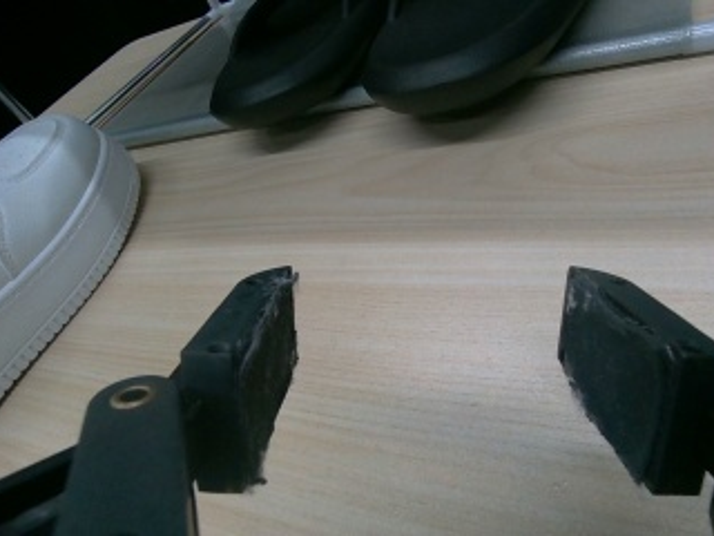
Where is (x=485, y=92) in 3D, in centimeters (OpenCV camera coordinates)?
(5.0, -6.8, 18.6)

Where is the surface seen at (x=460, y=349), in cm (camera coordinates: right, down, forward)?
(3.1, 2.4, 14.3)

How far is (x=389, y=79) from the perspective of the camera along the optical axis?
0.649 feet

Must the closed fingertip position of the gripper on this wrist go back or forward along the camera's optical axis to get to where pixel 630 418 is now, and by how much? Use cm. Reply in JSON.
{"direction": "back", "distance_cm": 4.1}

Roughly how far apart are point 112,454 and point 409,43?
7.83 inches

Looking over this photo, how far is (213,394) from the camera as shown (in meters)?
0.069

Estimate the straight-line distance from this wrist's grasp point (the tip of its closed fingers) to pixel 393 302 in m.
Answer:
0.055

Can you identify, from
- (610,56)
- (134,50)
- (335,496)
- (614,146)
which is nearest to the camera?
(335,496)

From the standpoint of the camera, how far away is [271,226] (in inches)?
8.95

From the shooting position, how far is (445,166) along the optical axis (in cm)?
20.4

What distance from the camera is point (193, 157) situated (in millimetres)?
317

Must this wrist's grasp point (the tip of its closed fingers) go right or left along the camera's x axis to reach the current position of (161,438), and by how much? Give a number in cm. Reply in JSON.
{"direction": "left", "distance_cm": 3.8}

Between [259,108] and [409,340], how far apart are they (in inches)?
6.03

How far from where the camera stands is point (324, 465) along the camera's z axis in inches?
5.39

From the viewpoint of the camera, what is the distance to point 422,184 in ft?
0.663

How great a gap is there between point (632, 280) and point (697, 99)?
0.088m

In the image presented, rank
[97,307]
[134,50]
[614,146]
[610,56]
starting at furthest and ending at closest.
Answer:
[134,50]
[97,307]
[610,56]
[614,146]

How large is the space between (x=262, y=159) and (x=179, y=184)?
0.059m

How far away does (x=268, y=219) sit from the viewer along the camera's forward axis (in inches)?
9.13

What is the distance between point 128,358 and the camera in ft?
0.676

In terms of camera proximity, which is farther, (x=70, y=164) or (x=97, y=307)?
(x=70, y=164)

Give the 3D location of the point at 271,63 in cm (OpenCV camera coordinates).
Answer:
(-4.5, -10.9, 26.1)

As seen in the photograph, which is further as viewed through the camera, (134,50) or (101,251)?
(134,50)

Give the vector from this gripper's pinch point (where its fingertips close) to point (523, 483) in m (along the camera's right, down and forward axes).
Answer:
(0.024, 0.045, 0.001)

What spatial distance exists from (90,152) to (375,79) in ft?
0.580

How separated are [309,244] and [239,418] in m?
0.140
